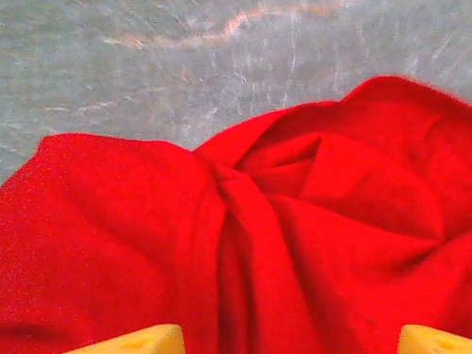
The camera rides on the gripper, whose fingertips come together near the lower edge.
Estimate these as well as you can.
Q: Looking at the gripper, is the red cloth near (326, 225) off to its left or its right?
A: right
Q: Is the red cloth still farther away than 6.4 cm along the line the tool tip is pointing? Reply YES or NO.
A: YES
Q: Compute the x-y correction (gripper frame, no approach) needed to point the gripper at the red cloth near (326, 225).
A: right by 1.9 cm, down by 2.5 cm
